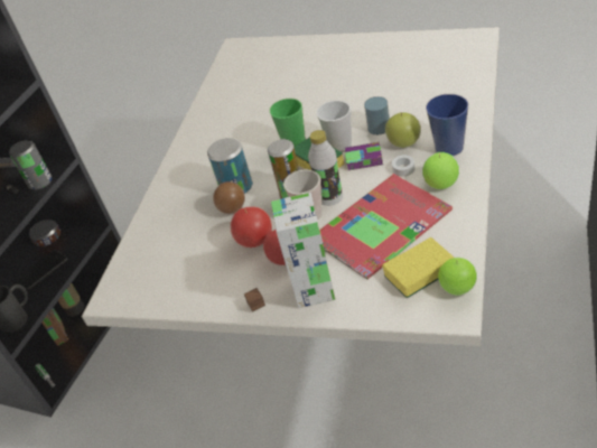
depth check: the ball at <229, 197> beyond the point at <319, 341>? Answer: No
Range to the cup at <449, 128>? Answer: About 1.54 m from the camera.
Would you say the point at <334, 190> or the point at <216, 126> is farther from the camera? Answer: the point at <216, 126>
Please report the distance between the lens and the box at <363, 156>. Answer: Roughly 1.62 m from the viewpoint.
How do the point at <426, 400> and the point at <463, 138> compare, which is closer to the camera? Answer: The point at <463, 138> is closer to the camera.
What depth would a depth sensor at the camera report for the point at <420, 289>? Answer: Somewhere near 1.35 m.
